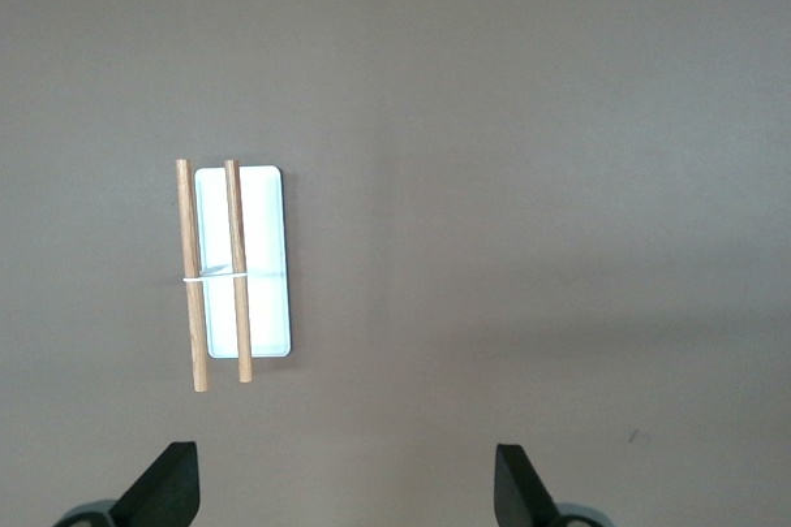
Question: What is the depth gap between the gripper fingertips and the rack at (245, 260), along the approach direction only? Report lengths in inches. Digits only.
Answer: 17

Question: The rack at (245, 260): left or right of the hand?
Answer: left

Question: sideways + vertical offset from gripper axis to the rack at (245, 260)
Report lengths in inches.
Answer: left: 6 / up: 2

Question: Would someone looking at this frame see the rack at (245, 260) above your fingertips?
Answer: yes

